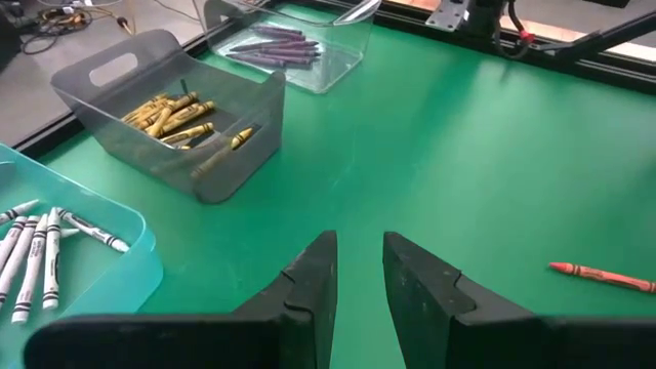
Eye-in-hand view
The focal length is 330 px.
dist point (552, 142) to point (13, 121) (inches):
91
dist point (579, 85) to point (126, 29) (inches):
109
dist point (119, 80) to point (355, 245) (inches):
13
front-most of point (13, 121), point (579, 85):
point (579, 85)
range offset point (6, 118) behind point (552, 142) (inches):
51
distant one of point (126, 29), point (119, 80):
point (126, 29)
